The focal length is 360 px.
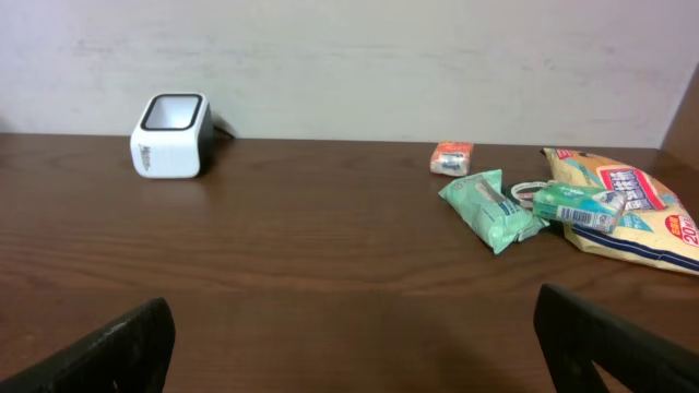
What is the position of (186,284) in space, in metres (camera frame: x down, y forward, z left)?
(0.082, 0.324, 0.147)

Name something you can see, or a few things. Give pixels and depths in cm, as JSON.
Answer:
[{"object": "green packet", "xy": [493, 207], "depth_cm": 37.9}, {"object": "yellow bag", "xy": [627, 213], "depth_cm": 36.5}, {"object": "teal pack", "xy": [568, 205], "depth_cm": 34.8}, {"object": "orange packet", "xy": [452, 158], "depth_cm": 50.1}, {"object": "scanner", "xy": [170, 135], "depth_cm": 46.2}]

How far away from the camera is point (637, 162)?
0.566 metres

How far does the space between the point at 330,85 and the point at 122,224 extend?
35.2 centimetres

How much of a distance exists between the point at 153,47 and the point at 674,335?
706 millimetres

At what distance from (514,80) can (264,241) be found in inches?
18.24

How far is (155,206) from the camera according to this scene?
0.431m

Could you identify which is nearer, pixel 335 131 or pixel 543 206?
pixel 543 206

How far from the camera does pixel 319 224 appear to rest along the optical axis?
0.407m

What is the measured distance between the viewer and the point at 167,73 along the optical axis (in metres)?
0.561

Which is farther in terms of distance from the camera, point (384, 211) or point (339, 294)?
point (384, 211)

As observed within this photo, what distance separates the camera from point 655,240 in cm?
34.5

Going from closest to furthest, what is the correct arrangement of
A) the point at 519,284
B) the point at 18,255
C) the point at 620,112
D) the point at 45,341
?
the point at 45,341 → the point at 519,284 → the point at 18,255 → the point at 620,112

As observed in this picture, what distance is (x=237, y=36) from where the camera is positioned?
0.532 meters

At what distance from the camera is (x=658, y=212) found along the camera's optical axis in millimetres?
367

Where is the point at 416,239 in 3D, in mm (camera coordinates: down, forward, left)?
(49, 386, -77)

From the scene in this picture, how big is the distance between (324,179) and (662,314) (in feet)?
1.246

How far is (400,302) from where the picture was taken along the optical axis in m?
0.310
